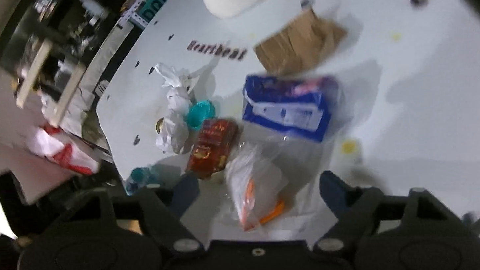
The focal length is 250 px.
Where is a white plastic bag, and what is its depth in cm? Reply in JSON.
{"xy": [171, 138], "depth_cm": 35.1}
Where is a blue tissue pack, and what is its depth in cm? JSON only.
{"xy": [292, 107], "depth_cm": 23.8}
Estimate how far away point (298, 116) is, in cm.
24.7
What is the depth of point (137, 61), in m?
0.74
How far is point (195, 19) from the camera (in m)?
0.61
